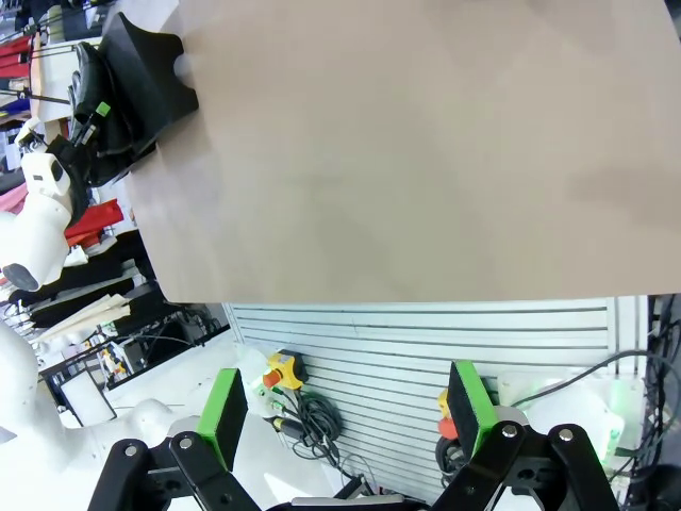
Taking depth into account, the surface at (450, 162) and the surface at (546, 269) are 14.4 cm apart.
The distance between the camera and the surface at (450, 162) comes out to 37.1 cm.
Relative to the camera, the surface at (599, 417) sits at a depth of 43.6 cm.
The surface at (648, 367) is at a depth of 40.0 cm.
The surface at (287, 419) has a depth from the camera of 105.0 cm.
The surface at (181, 190) has a depth from the camera of 75.8 cm.
The distance between the camera and the surface at (546, 269) comes out to 34.2 cm.
The surface at (376, 341) has a depth from the camera of 74.2 cm.
